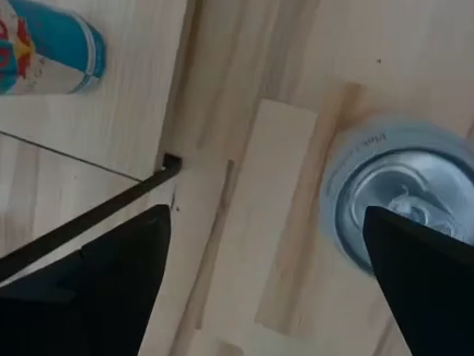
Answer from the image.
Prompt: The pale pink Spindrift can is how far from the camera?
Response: 0.126 metres

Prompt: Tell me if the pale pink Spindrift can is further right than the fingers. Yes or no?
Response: Yes

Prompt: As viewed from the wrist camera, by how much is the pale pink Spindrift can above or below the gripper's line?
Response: Up by 0.001 metres

